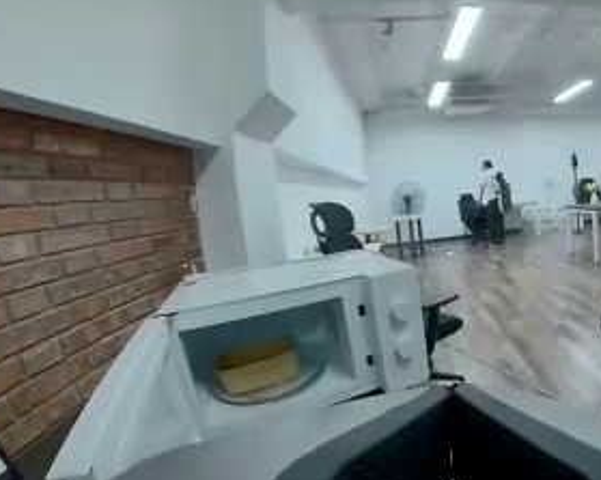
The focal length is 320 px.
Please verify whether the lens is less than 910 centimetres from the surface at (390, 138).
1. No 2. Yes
2.
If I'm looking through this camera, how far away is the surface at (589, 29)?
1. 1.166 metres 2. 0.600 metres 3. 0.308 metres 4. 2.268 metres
4.
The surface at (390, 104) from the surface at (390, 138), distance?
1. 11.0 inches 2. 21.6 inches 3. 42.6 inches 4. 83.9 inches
2.
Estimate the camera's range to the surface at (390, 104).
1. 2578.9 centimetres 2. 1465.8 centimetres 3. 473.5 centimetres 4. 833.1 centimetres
3.
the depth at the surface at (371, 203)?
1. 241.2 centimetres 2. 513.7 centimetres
2.
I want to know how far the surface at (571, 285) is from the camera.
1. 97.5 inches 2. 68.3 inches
1.
